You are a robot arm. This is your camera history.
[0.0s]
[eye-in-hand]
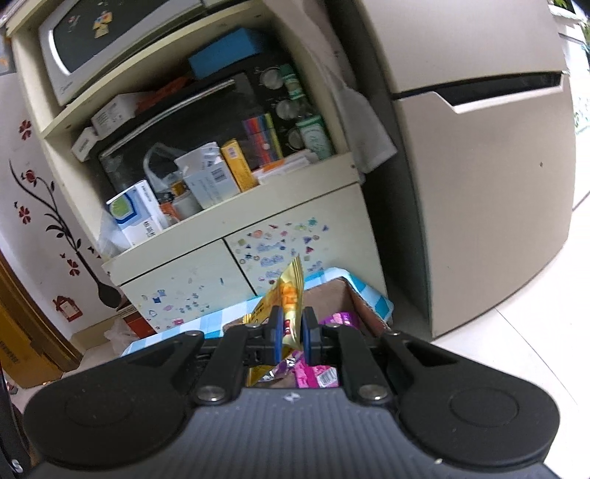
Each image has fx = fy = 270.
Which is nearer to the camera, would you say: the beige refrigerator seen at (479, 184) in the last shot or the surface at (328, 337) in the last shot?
the surface at (328, 337) in the last shot
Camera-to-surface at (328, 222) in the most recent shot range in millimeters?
502 millimetres
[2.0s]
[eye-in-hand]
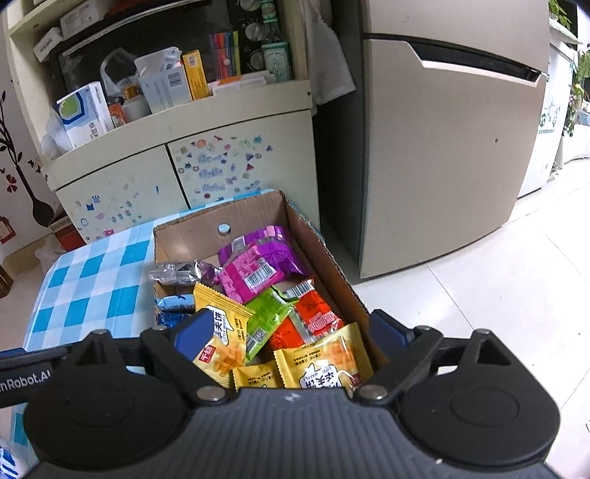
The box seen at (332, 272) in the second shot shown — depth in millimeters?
296 millimetres
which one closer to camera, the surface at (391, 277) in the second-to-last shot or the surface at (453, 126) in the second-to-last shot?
the surface at (453, 126) in the second-to-last shot
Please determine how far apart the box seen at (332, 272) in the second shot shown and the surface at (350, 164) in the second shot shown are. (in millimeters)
339 millimetres
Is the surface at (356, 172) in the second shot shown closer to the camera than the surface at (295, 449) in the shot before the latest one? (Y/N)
N
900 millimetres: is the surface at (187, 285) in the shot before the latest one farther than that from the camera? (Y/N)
N
